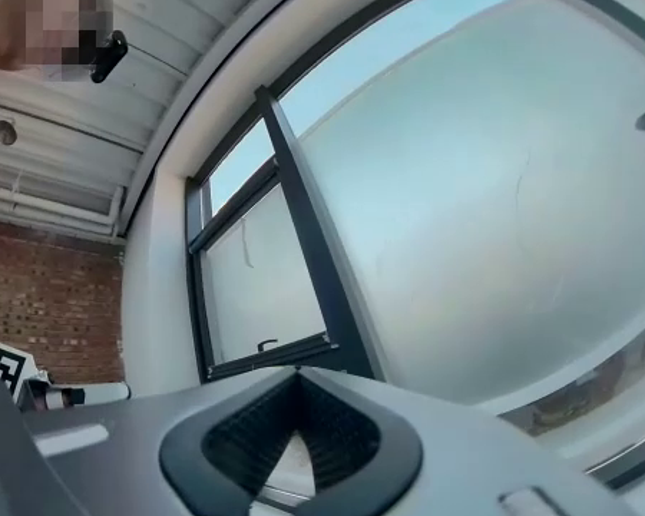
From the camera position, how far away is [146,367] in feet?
2.734

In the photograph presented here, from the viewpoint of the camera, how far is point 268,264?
3.054 ft

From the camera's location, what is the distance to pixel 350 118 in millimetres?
812

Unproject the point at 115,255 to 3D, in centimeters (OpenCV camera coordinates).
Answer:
(-207.1, -2.8, 161.0)

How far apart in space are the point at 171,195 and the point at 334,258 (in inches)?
55.02

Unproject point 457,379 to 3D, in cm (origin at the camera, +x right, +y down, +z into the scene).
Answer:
(35.4, 30.6, 47.2)

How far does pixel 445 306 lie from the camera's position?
0.533m

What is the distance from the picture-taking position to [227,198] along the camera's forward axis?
1.290m

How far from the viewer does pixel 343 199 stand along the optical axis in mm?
766

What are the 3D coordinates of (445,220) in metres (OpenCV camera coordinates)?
(0.346, -0.106, 0.572)

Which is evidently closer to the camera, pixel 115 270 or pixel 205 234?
pixel 205 234

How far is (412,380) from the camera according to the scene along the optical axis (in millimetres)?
532

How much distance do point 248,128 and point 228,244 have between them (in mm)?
827

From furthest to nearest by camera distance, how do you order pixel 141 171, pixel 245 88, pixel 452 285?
1. pixel 141 171
2. pixel 245 88
3. pixel 452 285

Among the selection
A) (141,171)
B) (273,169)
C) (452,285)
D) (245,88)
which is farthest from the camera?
(141,171)

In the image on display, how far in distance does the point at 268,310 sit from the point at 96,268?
6.425 feet

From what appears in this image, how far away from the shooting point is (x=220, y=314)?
108.9 centimetres

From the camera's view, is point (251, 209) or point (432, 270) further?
point (251, 209)

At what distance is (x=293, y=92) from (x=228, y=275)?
3.738 feet

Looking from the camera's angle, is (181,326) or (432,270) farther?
(181,326)

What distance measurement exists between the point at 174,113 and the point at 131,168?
80.2 centimetres

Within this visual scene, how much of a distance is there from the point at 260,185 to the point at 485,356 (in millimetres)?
1025

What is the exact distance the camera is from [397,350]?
1.873ft
